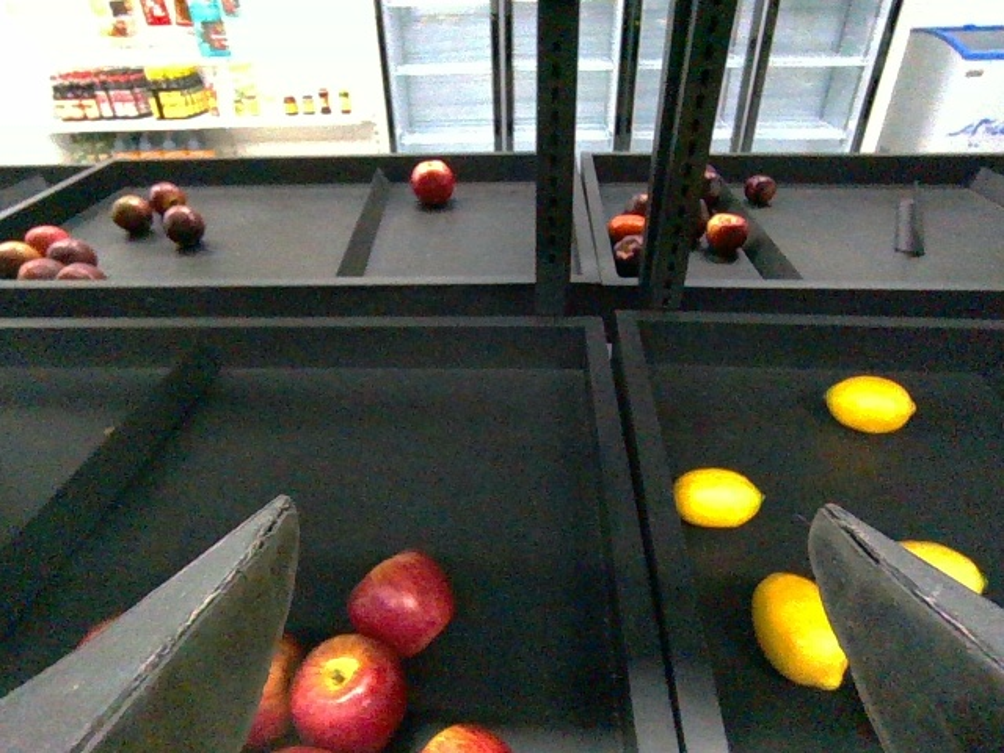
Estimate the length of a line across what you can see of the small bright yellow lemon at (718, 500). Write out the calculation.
True size ≈ 5.9 cm
Edge pixels: (718, 468), (718, 527)
Size in pixels = 527 − 468 = 59 px
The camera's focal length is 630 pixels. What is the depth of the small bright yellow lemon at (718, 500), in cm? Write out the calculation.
Depth = focal length × true size / size in pixels = 630 × 5.9 / 59 = 63.0 cm
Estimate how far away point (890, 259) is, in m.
1.19
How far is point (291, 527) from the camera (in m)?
0.10
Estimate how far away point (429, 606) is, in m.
0.50
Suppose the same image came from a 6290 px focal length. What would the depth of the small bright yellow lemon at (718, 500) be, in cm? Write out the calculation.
Depth = focal length × true size / size in pixels = 6290 × 5.9 / 59 = 629.0 cm
